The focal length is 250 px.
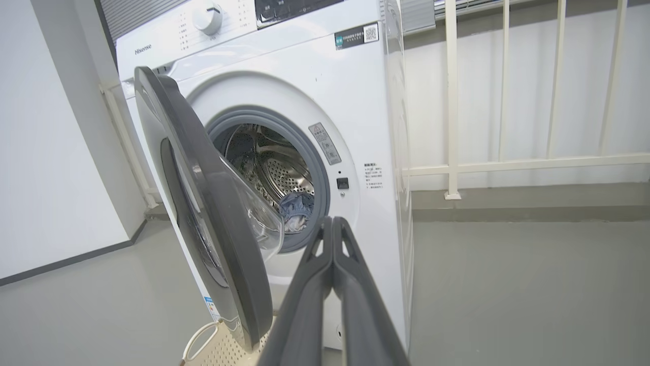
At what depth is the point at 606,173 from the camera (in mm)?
992

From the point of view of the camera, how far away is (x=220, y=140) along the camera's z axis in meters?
0.55

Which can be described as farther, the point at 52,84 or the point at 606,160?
the point at 52,84

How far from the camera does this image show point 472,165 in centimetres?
106.3

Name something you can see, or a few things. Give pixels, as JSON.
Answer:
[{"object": "grey ring", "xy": [263, 116]}]

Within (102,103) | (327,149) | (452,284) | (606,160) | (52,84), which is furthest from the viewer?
(102,103)

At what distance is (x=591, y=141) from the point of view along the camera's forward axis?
37.49 inches

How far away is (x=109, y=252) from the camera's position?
138.2cm

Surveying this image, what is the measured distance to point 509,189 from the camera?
3.743 feet

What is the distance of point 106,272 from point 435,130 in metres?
1.68

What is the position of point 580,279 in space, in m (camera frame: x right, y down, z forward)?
(0.737, 0.280, 0.686)

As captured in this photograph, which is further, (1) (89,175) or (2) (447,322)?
(1) (89,175)

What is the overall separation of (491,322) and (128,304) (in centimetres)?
121.0

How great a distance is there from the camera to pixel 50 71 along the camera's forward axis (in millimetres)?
1152

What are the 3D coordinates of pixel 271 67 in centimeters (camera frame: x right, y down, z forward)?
(-8.9, -19.4, 42.1)

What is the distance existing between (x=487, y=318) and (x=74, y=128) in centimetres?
190.4

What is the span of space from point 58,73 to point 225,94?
1385 mm

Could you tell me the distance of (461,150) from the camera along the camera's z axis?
1.10 m
